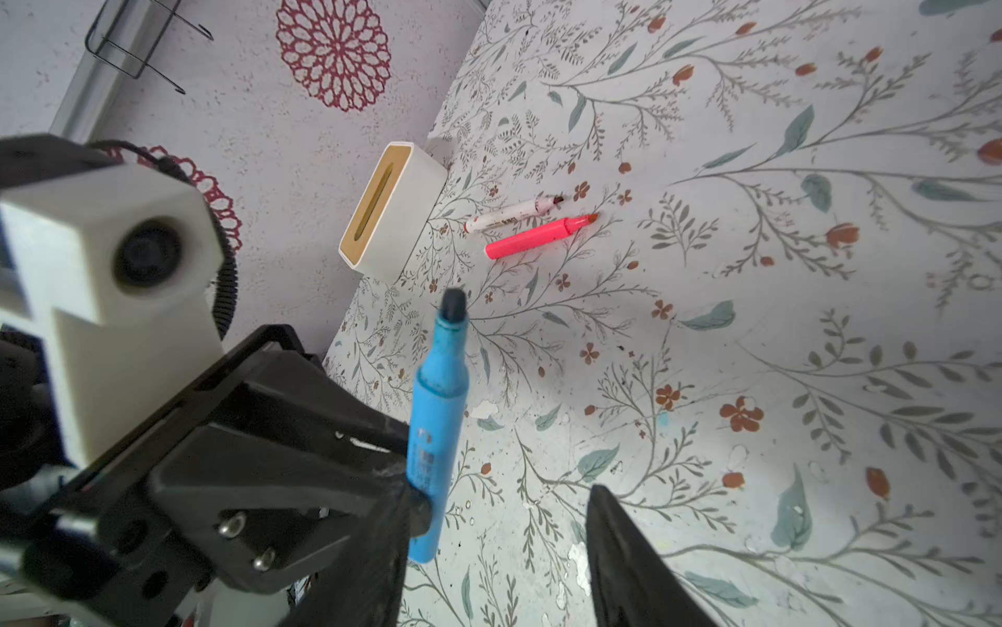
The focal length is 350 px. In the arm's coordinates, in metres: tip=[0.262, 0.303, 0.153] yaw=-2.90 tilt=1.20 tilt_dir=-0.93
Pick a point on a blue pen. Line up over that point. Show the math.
Blue pen: pixel (443, 377)
Going straight down, the gripper lands at: (684, 518)
Gap right in the image ≈ 0.009 m, ignoring height (the point only appears left of the landing spot because of the viewpoint)
Gap up in the image ≈ 0.025 m
Image right, in the arm's axes = (cos(yaw), sin(yaw)) = (cos(-2.90), sin(-2.90)) = (-0.971, -0.239)
Image up, in the arm's axes = (-sin(yaw), cos(yaw)) = (0.239, -0.971)
Move = gap right × image right + gap up × image up = 0.009 × (-0.971, -0.239) + 0.025 × (0.239, -0.971) = (-0.003, -0.026) m
Goal = tip + move = (0.262, 0.303) + (-0.003, -0.026) = (0.259, 0.277) m
Distance to move = √((-0.003)² + (-0.026)²) = 0.026 m
Lined up before the move (within 0.02 m)? 0.026 ≥ 0.02, so no
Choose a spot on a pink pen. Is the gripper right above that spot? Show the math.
Pink pen: pixel (565, 227)
Going straight down, the gripper lands at: (684, 518)
Gap right in the image ≈ -0.031 m
Gap up in the image ≈ 0.193 m
Image right, in the arm's axes = (cos(yaw), sin(yaw)) = (cos(-2.90), sin(-2.90)) = (-0.971, -0.239)
Image up, in the arm's axes = (-sin(yaw), cos(yaw)) = (0.239, -0.971)
Move = gap right × image right + gap up × image up = -0.031 × (-0.971, -0.239) + 0.193 × (0.239, -0.971) = (0.076, -0.180) m
Goal = tip + move = (0.262, 0.303) + (0.076, -0.180) = (0.338, 0.123) m
Distance to move = √(0.076² + (-0.180)²) = 0.195 m
Lined up (within 0.02 m)? 0.195 ≥ 0.02, so no
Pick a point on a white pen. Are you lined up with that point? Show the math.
White pen: pixel (534, 207)
Going straight down, the gripper lands at: (684, 518)
Gap right in the image ≈ -0.057 m
Gap up in the image ≈ 0.231 m
Image right, in the arm's axes = (cos(yaw), sin(yaw)) = (cos(-2.90), sin(-2.90)) = (-0.971, -0.239)
Image up, in the arm's axes = (-sin(yaw), cos(yaw)) = (0.239, -0.971)
Move = gap right × image right + gap up × image up = -0.057 × (-0.971, -0.239) + 0.231 × (0.239, -0.971) = (0.111, -0.211) m
Goal = tip + move = (0.262, 0.303) + (0.111, -0.211) = (0.373, 0.092) m
Distance to move = √(0.111² + (-0.211)²) = 0.238 m
Lined up (within 0.02 m)? 0.238 ≥ 0.02, so no
